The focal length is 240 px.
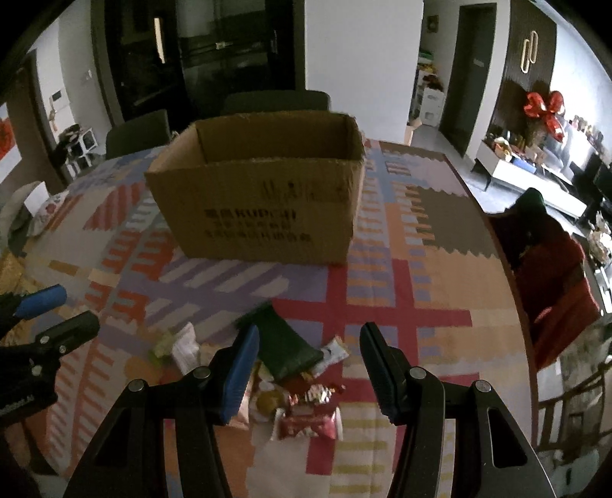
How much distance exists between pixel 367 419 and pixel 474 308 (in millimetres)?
203

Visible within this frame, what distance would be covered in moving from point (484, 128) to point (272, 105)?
2.28 m

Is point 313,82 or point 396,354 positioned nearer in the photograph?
point 396,354

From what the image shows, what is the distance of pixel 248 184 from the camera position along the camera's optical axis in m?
0.20

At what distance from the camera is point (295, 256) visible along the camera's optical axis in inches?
11.43

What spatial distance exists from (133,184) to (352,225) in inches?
22.97

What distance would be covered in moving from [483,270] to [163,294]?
0.47 meters

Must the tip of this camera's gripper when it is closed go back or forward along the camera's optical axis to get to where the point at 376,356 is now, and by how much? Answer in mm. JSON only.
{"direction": "back", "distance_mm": 43}

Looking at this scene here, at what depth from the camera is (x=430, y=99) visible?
236.1 cm

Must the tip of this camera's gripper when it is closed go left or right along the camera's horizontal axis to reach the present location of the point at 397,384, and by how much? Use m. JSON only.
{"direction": "right", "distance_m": 0.029}

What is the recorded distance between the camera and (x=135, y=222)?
0.37 meters

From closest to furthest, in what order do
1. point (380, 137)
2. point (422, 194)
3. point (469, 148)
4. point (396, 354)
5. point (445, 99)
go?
point (396, 354) → point (422, 194) → point (380, 137) → point (469, 148) → point (445, 99)

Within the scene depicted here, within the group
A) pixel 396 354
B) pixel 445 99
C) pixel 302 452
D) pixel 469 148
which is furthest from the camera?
pixel 445 99

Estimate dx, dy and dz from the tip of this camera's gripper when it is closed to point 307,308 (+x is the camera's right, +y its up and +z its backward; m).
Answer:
(-0.003, -0.015, -0.139)

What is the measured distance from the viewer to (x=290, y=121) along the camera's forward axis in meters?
0.28

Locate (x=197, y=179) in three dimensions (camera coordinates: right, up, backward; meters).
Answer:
(-0.108, 0.082, -0.200)

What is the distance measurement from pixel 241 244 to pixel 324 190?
12.9 centimetres

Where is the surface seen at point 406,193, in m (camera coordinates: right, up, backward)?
(0.183, 0.132, -0.406)

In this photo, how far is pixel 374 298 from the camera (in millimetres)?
276

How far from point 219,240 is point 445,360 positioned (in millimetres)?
305

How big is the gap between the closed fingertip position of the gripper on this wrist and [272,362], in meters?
0.11

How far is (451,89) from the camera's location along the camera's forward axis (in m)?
2.07

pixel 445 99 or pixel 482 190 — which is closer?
pixel 482 190

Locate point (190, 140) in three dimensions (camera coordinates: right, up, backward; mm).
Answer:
(-171, 177, -274)

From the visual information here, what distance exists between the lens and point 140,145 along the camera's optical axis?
0.66 metres

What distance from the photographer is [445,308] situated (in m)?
0.26

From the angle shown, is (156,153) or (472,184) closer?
(156,153)
